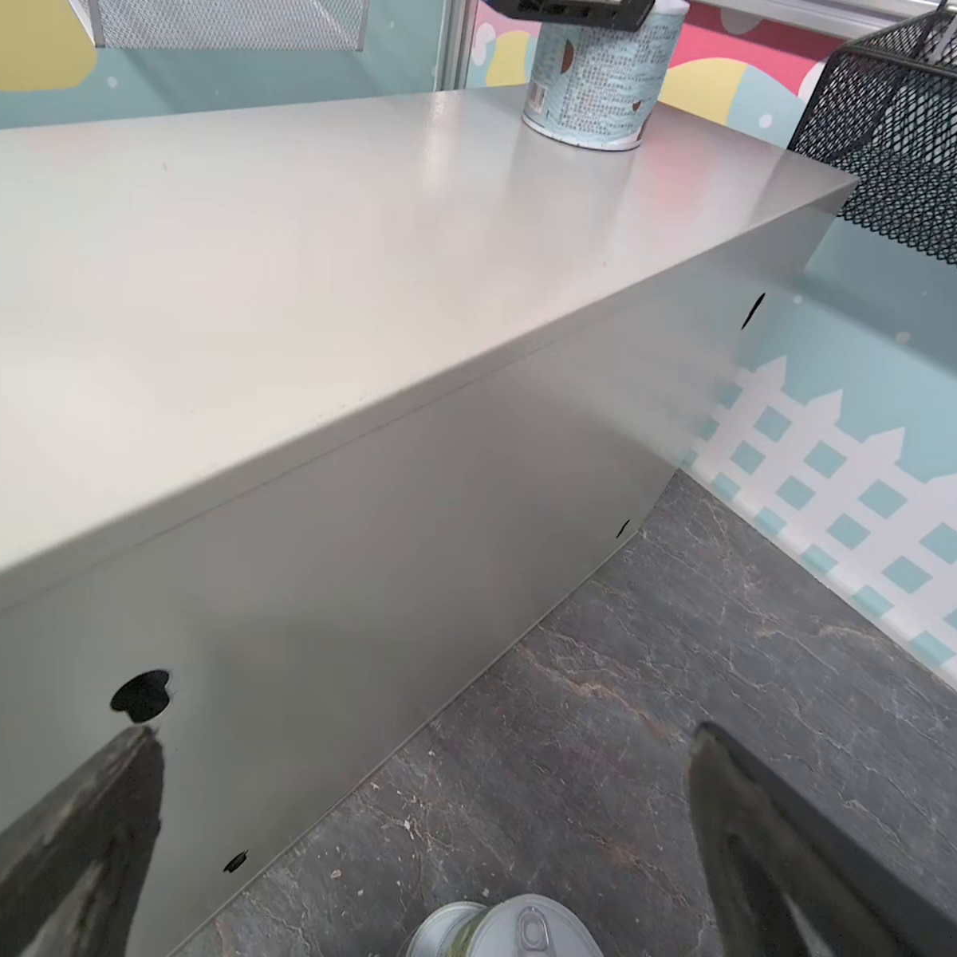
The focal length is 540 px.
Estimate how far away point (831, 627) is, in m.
0.538
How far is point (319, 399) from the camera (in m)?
0.136
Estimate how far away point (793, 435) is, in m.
0.592
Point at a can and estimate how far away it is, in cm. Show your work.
Position in the image: (597, 71)
Opposite edges: (536, 43), (663, 83)
Size in pixels = √((663 − 536)² + (83 − 43)²) = 133 px
Physical size ≈ 7.2 cm
Depth = focal length × physical size ÷ size in pixels = 540 × 7.2 ÷ 133 = 29.2 cm
